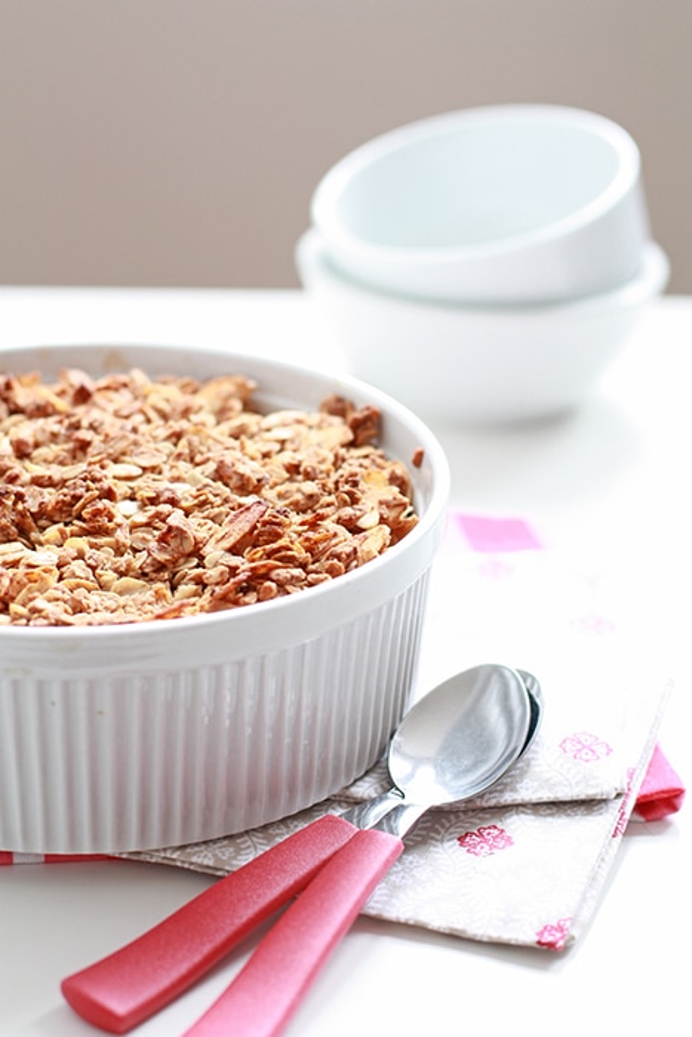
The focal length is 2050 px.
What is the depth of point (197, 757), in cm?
58.2
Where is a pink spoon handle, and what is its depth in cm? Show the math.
Pixel: (200, 931)
Endpoints: (82, 1017), (348, 824)
Size in the image = √((348 - 82)² + (1017 - 824)²) = 329 px
Actual size ≈ 8.8 cm
Depth = focal length · actual size / size in the image = 2050 · 8.8 / 329 = 54.8 cm
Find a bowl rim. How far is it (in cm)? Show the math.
Pixel: (501, 310)
Endpoints: (303, 277), (658, 292)
Size in the image = √((658 - 303)² + (292 - 277)²) = 355 px
Actual size ≈ 14.8 cm
Depth = focal length · actual size / size in the image = 2050 · 14.8 / 355 = 85.5 cm
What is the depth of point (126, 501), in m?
0.646
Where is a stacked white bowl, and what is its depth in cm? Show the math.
Pixel: (483, 258)
Endpoints: (314, 297), (646, 222)
Size in the image = √((646 - 314)² + (297 - 222)²) = 340 px
Actual size ≈ 14.1 cm
Depth = focal length · actual size / size in the image = 2050 · 14.1 / 340 = 85.0 cm
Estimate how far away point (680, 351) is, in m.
0.961
